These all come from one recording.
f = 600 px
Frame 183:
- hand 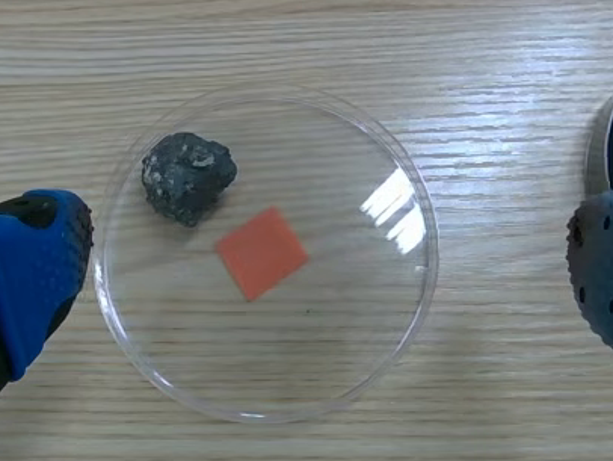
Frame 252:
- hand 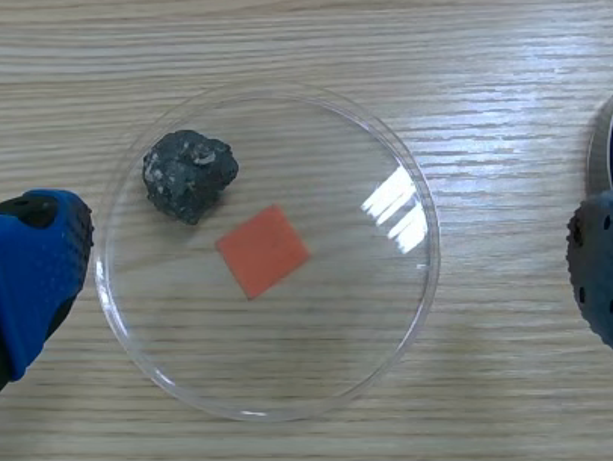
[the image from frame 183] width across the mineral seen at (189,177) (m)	0.023
